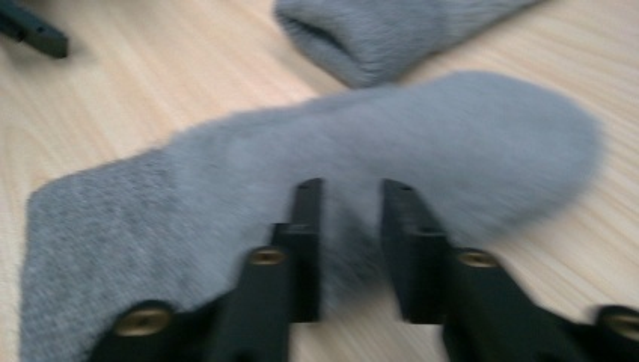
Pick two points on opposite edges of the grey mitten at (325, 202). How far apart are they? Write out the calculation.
True size ≈ 23.7 cm
Edges: (25, 265), (599, 145)
Size in the image = √((599 - 25)² + (265 - 145)²) = 586 px
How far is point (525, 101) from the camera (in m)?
0.17
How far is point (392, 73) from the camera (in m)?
0.17
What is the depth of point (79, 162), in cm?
17.0
